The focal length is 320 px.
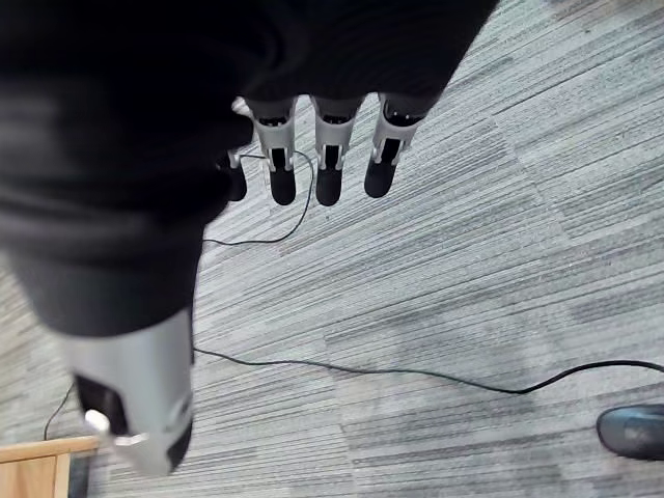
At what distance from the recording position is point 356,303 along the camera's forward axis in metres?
0.627

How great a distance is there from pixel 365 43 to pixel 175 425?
95 mm

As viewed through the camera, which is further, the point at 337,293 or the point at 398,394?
the point at 337,293

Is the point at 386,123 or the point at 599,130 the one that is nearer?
the point at 386,123

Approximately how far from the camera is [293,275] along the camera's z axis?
71.9 centimetres

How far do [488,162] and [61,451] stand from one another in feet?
3.860

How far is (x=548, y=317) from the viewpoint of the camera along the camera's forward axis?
0.478 meters

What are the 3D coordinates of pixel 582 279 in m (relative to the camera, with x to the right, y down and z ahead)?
(0.374, 0.017, 0.473)

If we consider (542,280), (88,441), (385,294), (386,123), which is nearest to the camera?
(386,123)

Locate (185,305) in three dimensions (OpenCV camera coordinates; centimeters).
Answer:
(-2.9, 0.8, 6.7)

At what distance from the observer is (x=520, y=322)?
49.2cm

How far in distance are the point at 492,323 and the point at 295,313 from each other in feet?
1.216

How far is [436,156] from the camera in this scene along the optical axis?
0.633m

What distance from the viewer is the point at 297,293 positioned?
70.0 cm

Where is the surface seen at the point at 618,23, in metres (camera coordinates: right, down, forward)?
(0.509, -0.423, 0.550)

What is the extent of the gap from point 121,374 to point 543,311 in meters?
0.556

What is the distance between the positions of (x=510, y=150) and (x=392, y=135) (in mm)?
541

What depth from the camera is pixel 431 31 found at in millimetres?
66

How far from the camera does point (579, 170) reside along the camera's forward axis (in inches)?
20.18

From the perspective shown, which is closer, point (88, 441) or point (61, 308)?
point (61, 308)

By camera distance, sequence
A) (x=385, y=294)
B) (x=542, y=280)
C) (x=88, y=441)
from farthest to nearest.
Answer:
(x=88, y=441), (x=385, y=294), (x=542, y=280)

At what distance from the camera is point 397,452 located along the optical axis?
521 millimetres

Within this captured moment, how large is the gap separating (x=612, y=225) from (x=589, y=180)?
80mm
